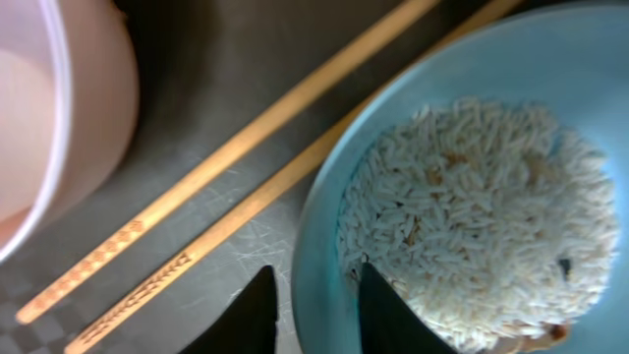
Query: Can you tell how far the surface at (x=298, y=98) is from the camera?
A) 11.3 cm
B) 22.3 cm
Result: A
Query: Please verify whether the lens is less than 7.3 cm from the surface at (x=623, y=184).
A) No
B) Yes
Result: A
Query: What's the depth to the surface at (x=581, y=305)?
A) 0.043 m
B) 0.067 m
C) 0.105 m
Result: C
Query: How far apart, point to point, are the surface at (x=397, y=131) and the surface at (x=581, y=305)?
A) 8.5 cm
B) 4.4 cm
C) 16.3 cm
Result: A
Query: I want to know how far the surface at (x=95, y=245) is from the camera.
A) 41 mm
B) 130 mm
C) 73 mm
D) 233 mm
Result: B
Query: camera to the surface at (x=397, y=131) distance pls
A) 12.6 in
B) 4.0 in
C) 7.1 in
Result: B
